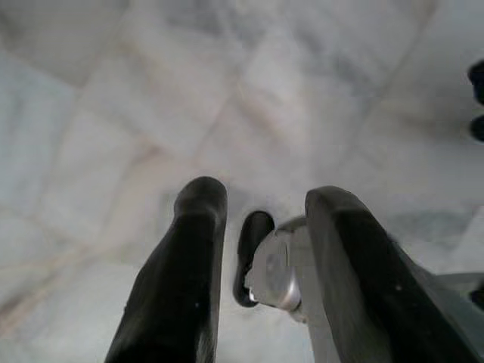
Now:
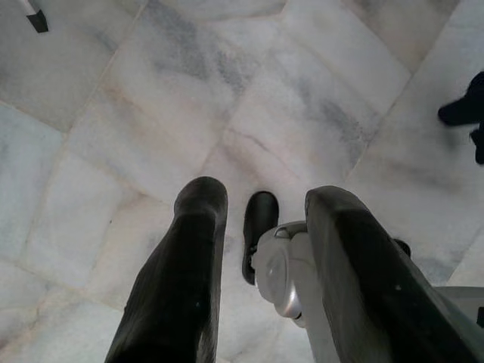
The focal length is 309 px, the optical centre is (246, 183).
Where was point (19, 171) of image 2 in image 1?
[33, 126]
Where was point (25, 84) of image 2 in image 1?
[39, 40]
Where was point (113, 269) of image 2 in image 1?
[127, 225]
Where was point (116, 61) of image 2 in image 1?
[130, 18]
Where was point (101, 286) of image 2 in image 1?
[115, 242]
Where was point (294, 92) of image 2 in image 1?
[306, 48]
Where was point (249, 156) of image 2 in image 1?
[263, 110]
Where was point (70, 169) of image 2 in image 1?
[84, 124]
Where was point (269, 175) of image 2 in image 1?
[282, 129]
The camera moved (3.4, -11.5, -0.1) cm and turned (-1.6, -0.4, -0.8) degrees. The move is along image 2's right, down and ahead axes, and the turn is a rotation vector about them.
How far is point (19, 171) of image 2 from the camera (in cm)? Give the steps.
Match in image 1: (33, 126)
Lens distortion: small
Without the rotation = (33, 126) rotated by (1.6, 0.4, 0.8) degrees = (36, 114)
Shift in y = 114 - 171 = -57 px
Pixels from centre = 114 - 183 = -69 px
Depth = (focal length * move down - pixels from centre * move ahead) / shift = (309 * (-11.5) - (-69) * (-0.1)) / (-57) = (-3553.5 - 6.9) / (-57) = -3560.4 / (-57) = 62.5 cm
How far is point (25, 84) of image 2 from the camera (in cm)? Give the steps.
Match in image 1: (39, 40)
Lens distortion: small
Without the rotation = (39, 40) rotated by (1.6, 0.4, 0.8) degrees = (41, 27)
Shift in y = 27 - 84 = -57 px
Pixels from centre = 27 - 183 = -156 px
Depth = (focal length * move down - pixels from centre * move ahead) / shift = (309 * (-11.5) - (-156) * (-0.1)) / (-57) = (-3553.5 - 15.6) / (-57) = -3569.1 / (-57) = 62.6 cm
